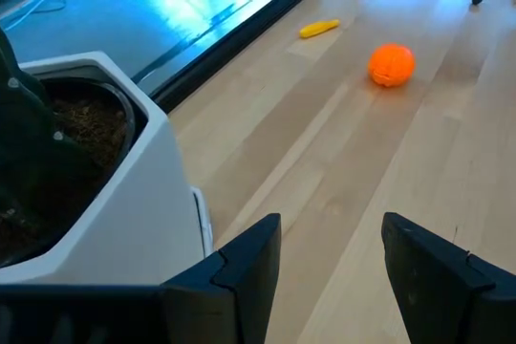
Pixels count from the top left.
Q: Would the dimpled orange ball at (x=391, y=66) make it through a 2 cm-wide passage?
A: No
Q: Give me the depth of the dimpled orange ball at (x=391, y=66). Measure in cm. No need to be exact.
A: Around 35 cm
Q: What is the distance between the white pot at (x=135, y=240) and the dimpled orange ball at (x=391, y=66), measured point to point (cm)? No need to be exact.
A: Around 31 cm
